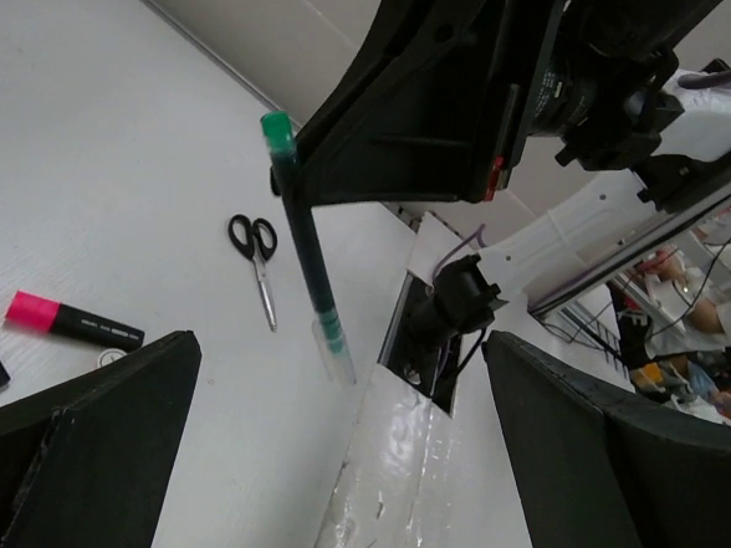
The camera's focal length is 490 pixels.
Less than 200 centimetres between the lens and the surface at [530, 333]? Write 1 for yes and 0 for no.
1

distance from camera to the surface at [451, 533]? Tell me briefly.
Roughly 52.8 centimetres.

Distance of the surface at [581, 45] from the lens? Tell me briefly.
Maybe 24.5 centimetres.

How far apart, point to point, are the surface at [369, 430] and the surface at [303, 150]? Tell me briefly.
About 42.9 centimetres apart.

